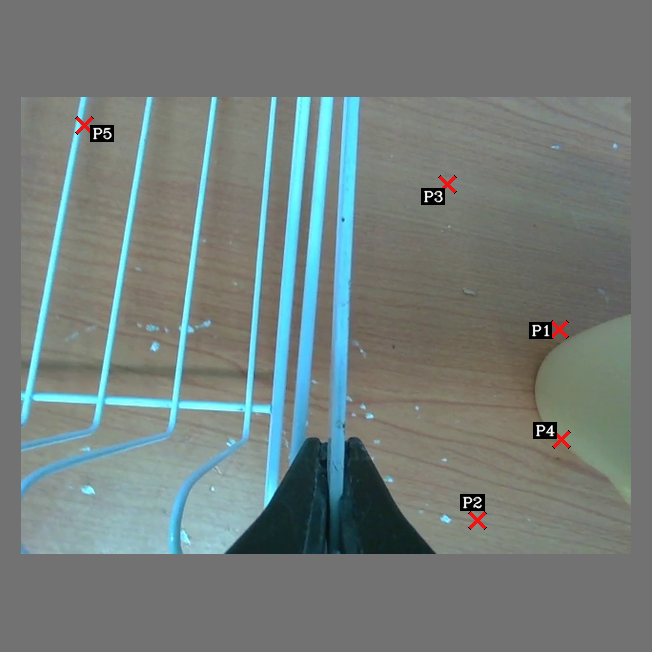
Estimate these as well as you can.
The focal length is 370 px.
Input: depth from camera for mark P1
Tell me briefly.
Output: 195mm, roughly.
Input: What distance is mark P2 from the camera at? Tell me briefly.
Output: Estimated at 182mm.
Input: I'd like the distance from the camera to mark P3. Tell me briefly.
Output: About 197mm from the camera.
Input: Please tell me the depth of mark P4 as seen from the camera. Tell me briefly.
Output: That's 181mm.
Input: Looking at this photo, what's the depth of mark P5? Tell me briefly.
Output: About 184mm from the camera.
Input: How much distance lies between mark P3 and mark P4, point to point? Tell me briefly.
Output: 142mm or so.
